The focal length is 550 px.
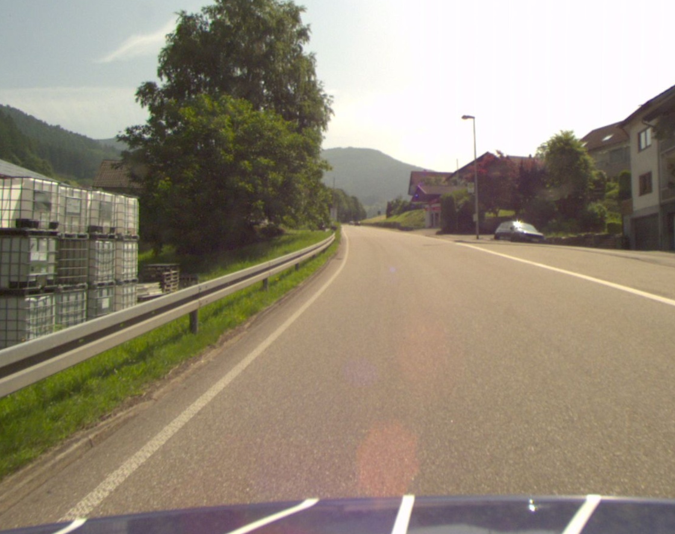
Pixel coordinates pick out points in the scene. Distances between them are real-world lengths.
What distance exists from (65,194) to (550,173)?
145 feet

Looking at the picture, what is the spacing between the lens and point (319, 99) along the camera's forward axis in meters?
38.6

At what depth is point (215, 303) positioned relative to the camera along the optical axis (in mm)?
8173

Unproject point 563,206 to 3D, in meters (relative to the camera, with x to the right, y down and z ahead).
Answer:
(21.34, -5.61, 48.50)

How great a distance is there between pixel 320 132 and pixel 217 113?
28.6 ft

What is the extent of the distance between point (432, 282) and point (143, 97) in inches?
1240

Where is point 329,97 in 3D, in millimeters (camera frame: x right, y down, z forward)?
(-351, -12169, 38910)

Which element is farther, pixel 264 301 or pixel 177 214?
pixel 177 214

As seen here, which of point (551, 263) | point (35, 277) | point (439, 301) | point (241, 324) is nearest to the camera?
point (241, 324)

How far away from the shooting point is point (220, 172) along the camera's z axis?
29.1 metres

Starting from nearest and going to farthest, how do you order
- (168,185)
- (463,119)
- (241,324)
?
(241,324) < (168,185) < (463,119)

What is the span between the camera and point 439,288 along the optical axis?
509 inches

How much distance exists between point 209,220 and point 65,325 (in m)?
15.0

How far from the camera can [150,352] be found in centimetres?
702

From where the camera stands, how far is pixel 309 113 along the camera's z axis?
120ft

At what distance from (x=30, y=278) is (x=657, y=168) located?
1208 inches

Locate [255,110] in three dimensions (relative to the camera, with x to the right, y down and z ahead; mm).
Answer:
(-5024, -10023, 35221)

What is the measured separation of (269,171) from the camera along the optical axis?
28512mm

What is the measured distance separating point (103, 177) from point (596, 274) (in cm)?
3945

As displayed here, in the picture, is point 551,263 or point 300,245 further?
point 300,245

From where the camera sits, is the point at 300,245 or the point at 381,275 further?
the point at 300,245

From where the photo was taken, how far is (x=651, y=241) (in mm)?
31413

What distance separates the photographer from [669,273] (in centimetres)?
1424
